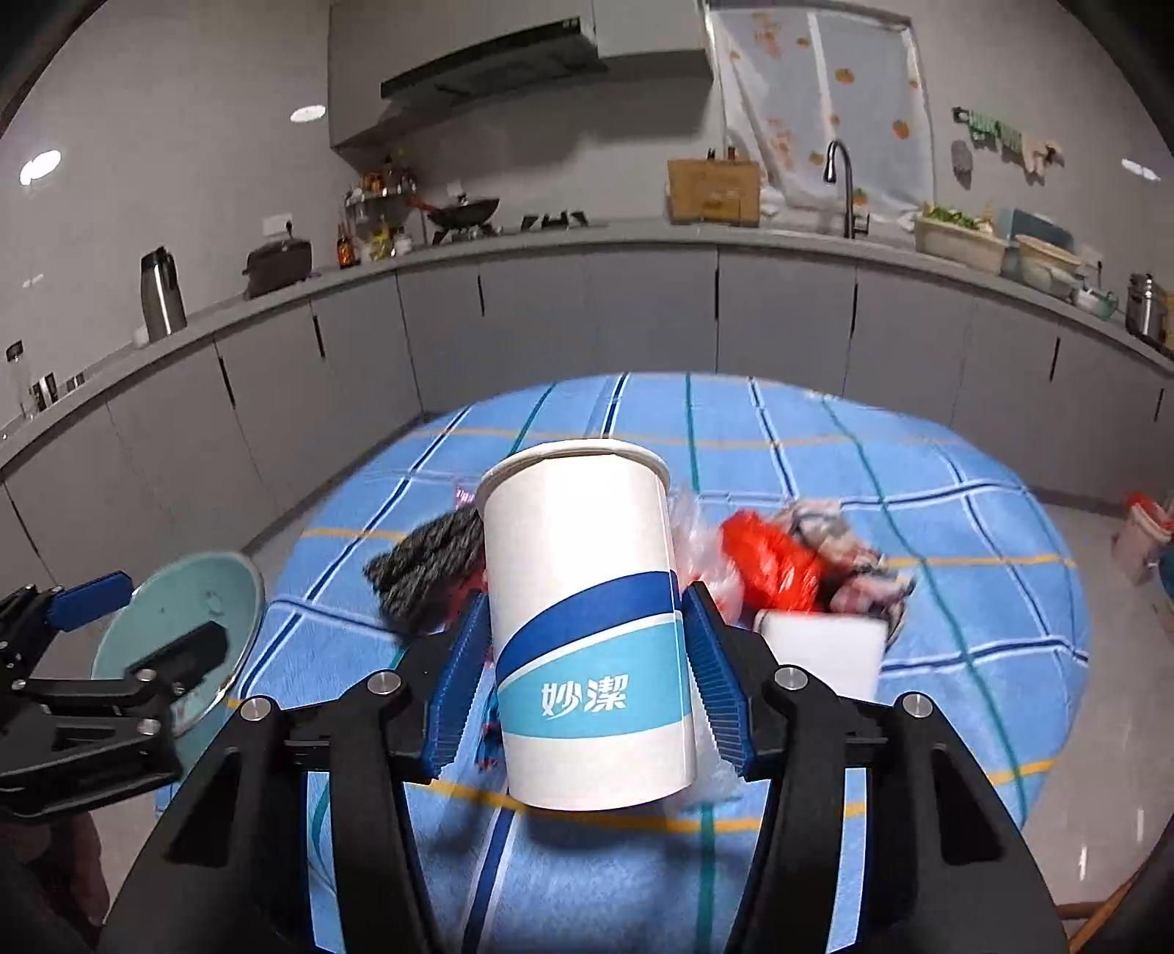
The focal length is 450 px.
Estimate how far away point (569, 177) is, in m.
1.659
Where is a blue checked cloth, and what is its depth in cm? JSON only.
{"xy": [743, 432], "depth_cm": 40.4}
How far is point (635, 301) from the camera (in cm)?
134.7
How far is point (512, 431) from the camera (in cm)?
42.3
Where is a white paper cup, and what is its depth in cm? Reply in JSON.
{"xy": [585, 601], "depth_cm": 9.5}
